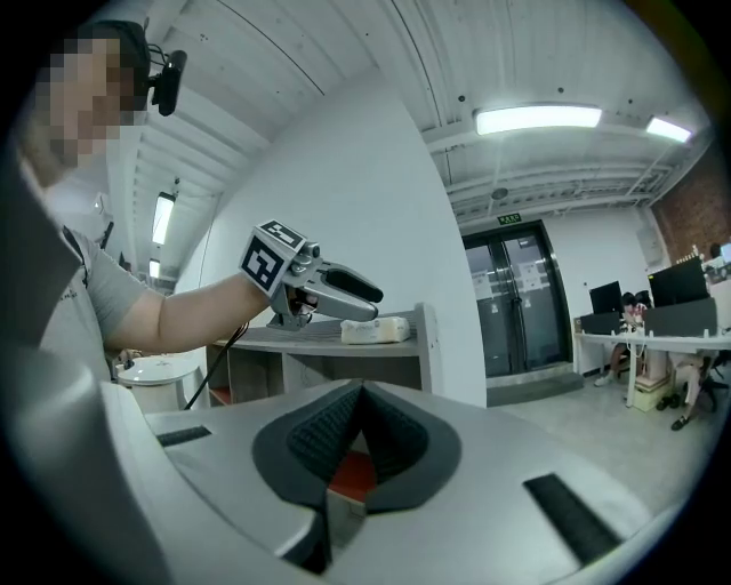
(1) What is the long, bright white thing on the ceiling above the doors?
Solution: A ceiling light
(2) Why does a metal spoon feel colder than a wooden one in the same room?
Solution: Metal conducts heat away from your hand faster than wood does.
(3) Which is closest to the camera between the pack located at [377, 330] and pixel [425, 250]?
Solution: the pack located at [377, 330]
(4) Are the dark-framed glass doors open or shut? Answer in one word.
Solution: Shut
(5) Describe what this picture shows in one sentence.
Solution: In a fisheye view of an office, a person with a blurred face holds a gripper device bearing black-and-white square markers near a pale packet on a shelf, with people at desks in the background.
